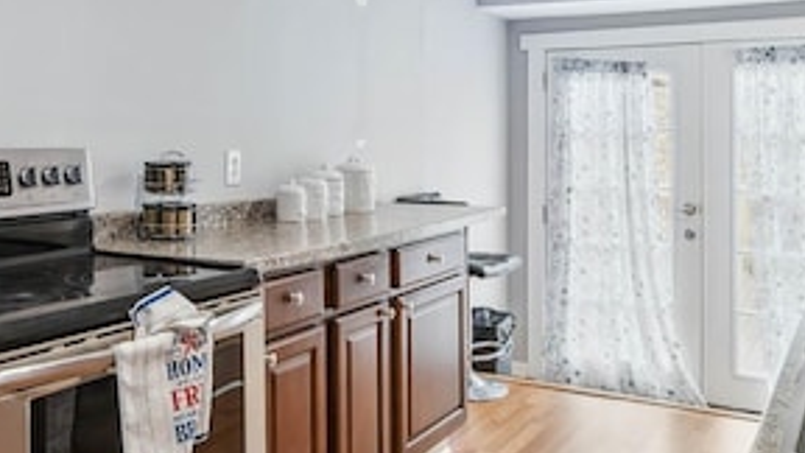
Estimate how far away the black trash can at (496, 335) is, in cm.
429.3
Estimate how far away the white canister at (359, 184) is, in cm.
354.3
